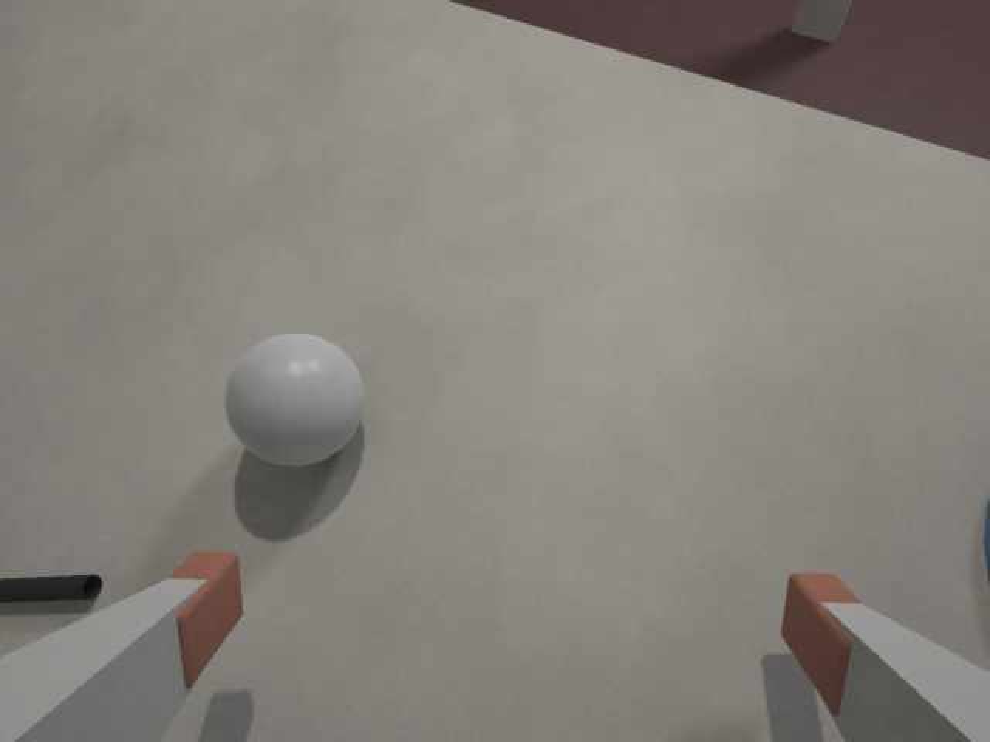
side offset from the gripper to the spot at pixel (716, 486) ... 5 cm right
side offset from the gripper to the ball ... 5 cm left
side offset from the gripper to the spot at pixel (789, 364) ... 7 cm right
